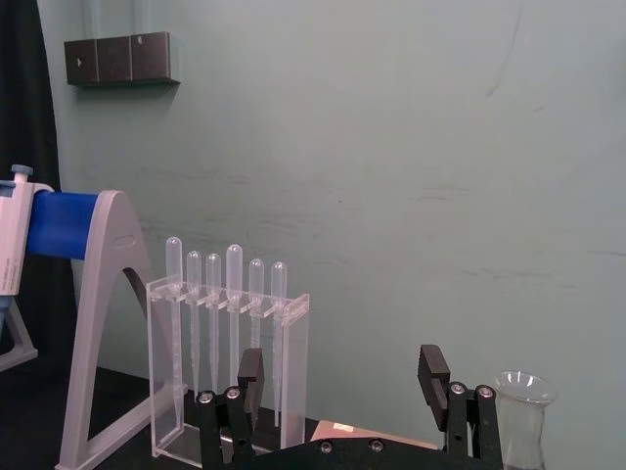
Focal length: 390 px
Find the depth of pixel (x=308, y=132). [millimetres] 712 mm
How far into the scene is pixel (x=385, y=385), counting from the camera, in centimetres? 73.1 cm
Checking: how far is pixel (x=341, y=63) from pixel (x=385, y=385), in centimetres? 59.8 cm
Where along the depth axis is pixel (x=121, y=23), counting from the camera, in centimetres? 78.4 cm
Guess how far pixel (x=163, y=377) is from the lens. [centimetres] 39.3 cm
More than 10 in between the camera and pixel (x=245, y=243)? yes
